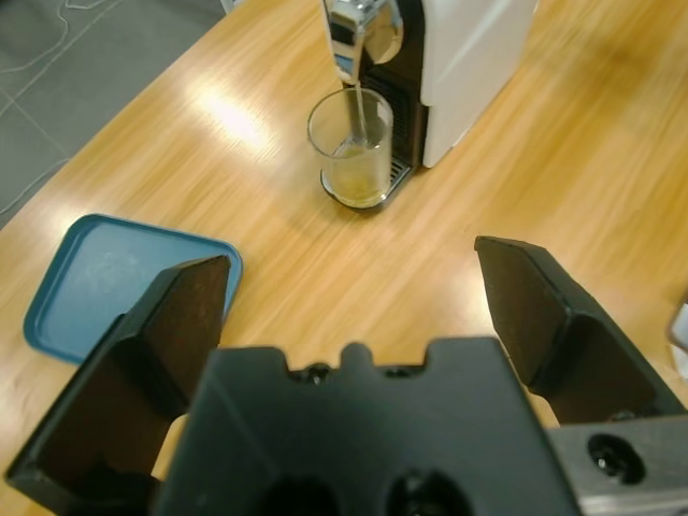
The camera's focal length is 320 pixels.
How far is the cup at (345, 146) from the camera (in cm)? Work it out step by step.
Physical span ≈ 6.9 cm
Endpoints: (313, 145), (390, 149)
Span in the image = √((390 - 313)² + (149 - 145)²) = 77 px
Distance = focal length · physical span / span in the image = 320 · 6.9 / 77 = 28.7 cm
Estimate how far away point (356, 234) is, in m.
0.35
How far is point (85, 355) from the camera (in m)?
0.35
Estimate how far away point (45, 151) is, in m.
1.49
